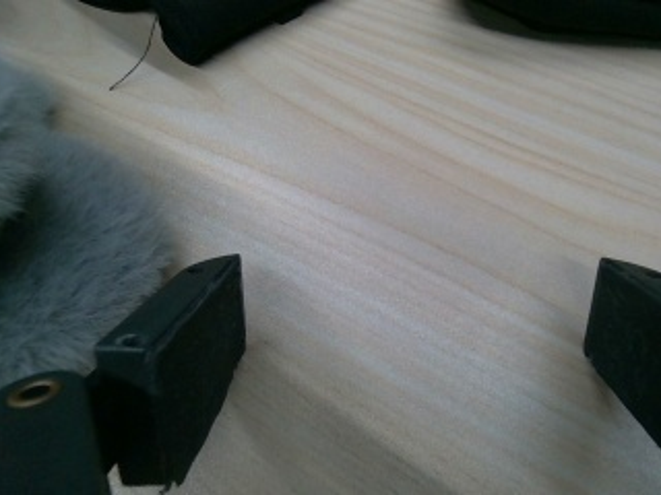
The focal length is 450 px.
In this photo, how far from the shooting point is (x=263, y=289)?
0.114 meters

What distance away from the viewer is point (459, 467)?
9.1 centimetres

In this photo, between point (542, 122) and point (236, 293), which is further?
point (542, 122)

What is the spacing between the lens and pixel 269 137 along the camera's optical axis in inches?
5.42

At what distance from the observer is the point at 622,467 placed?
87mm

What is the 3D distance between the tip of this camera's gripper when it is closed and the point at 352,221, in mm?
23

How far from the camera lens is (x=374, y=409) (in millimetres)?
98

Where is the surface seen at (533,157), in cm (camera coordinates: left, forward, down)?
(-6.0, 12.6, -2.6)

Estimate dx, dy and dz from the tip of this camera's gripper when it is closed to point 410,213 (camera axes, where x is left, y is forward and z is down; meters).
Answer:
(-0.003, 0.010, -0.018)

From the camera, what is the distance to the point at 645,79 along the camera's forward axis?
138mm

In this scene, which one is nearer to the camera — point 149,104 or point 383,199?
point 383,199

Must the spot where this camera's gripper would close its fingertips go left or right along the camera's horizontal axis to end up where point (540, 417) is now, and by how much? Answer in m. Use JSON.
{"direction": "right", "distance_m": 0.027}

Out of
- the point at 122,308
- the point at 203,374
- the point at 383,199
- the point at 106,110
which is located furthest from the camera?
the point at 106,110

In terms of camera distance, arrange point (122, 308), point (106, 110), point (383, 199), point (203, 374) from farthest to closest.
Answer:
1. point (106, 110)
2. point (383, 199)
3. point (122, 308)
4. point (203, 374)

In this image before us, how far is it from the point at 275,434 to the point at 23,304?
59 mm

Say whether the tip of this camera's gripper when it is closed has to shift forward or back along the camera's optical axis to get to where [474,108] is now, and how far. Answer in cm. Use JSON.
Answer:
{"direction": "forward", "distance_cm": 2.6}

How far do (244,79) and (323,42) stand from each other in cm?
3.1

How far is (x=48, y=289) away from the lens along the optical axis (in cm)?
9.9

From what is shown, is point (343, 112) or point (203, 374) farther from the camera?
point (343, 112)

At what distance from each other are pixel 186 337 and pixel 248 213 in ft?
0.197

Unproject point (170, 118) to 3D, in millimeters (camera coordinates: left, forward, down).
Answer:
(50, 145, -40)

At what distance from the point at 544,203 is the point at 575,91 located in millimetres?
47

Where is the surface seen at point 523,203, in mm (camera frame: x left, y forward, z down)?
(-53, 119, -12)

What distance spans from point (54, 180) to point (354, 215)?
74 millimetres

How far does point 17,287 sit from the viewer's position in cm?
9.9

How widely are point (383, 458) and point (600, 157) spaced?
0.339ft

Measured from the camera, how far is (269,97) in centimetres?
14.6
